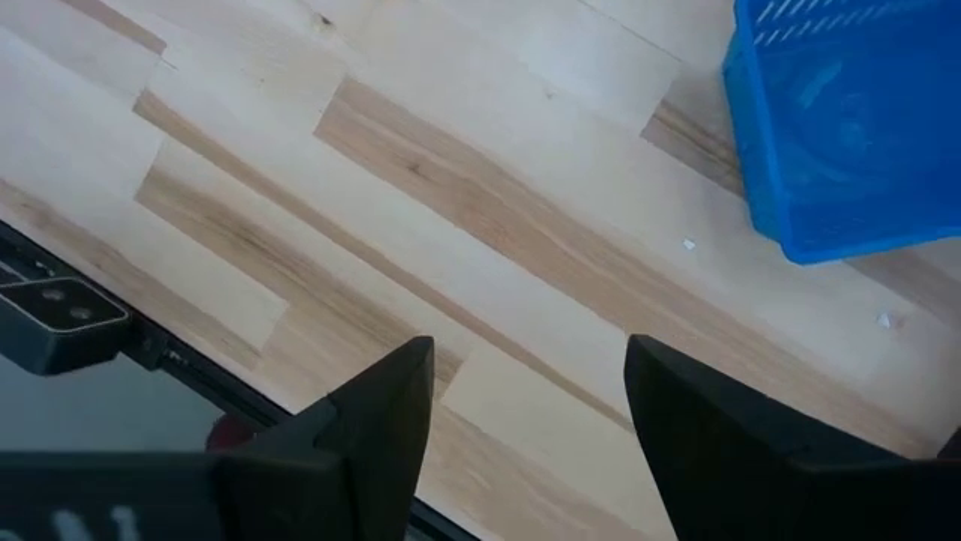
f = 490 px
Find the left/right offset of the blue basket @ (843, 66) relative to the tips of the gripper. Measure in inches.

6.7 in right

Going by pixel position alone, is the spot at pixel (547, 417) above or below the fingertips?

below

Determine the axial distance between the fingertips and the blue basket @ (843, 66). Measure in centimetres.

16.8 cm

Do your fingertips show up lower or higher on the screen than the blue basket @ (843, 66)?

lower

